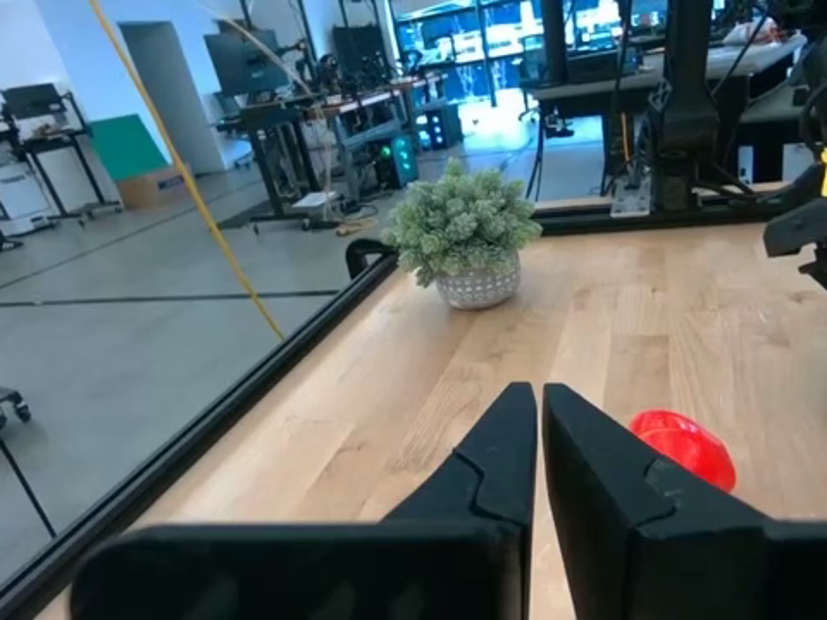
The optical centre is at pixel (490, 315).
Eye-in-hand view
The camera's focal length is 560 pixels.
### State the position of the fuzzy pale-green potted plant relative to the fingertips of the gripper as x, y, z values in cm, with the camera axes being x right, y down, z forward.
(-3.7, -9.8, 40.8)

